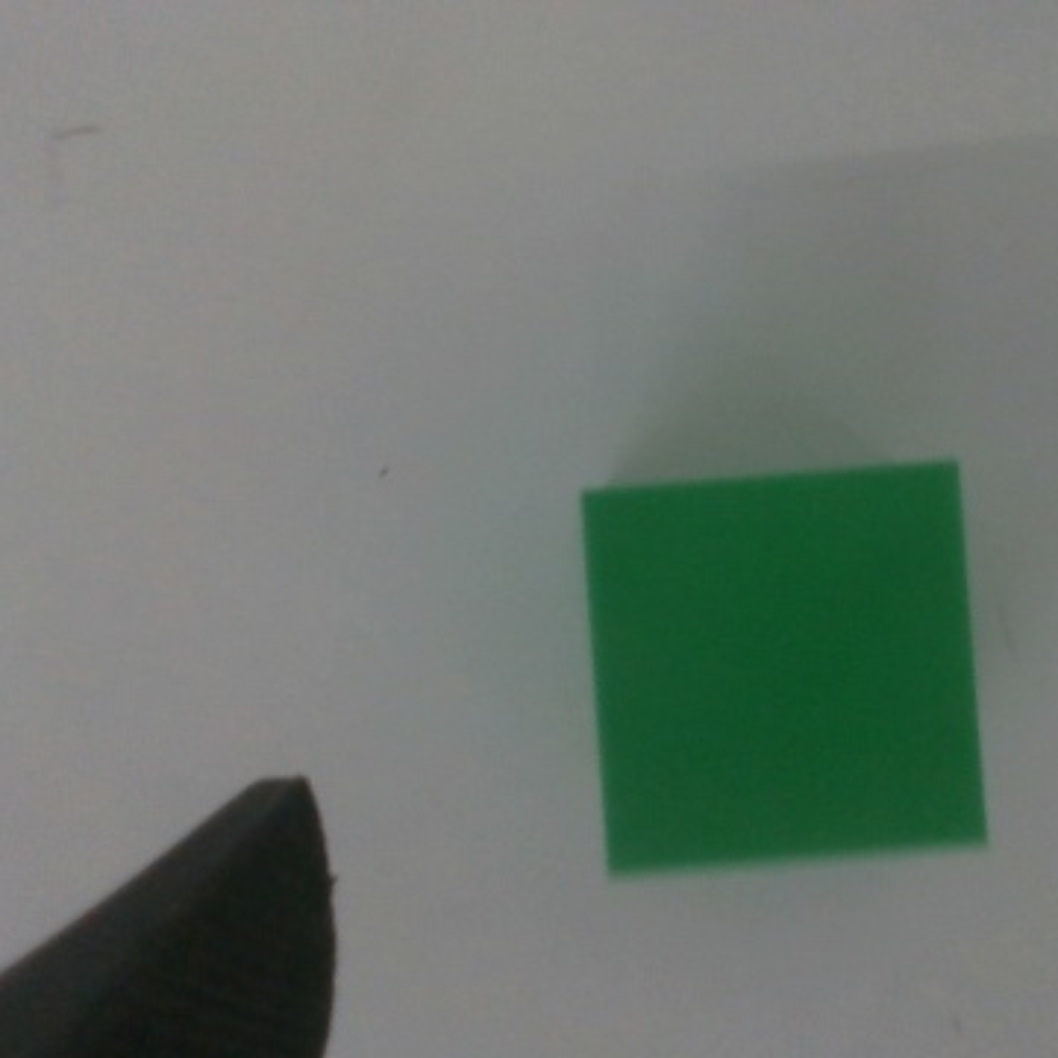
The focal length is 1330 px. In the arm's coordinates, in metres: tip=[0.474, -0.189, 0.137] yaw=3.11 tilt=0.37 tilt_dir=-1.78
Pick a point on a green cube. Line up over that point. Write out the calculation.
Green cube: at (777, 583)
Going straight down, the gripper lands at: (709, 774)
Error right in the picture ~ 0.009 m
Error up in the picture ~ 0.024 m
Picture right, in the arm's axes = (cos(yaw), sin(yaw)) = (cos(3.11), sin(3.11)) = (-1.000, 0.032)
Picture up, in the arm's axes = (-sin(yaw), cos(yaw)) = (-0.032, -1.000)
Move = error right * picture right + error up * picture up = 0.009 * (-1.000, 0.032) + 0.024 * (-0.032, -1.000) = (-0.010, -0.024) m
Target = tip + move = (0.474, -0.189) + (-0.010, -0.024) = (0.464, -0.213) m
Distance to move = sqrt((-0.010)**2 + (-0.024)**2) = 0.026 m
Lined up before moving (within 0.02 m)? 0.026 >= 0.02, so no
